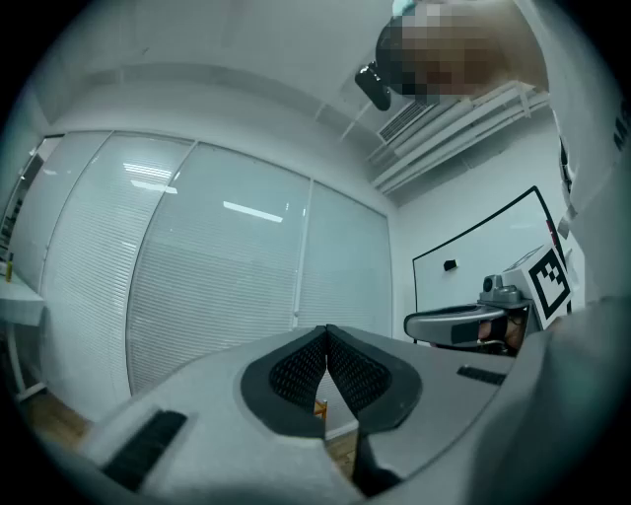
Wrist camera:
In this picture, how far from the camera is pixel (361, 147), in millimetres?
About 1946 millimetres from the camera.
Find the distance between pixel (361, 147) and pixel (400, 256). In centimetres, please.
They're about 170.7 centimetres apart.
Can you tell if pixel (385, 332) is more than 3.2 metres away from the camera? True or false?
False
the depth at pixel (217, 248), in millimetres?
I'd estimate 826 millimetres.
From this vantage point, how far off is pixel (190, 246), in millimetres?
The camera is 744 millimetres from pixel (190, 246).
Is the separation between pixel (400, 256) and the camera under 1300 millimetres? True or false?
False
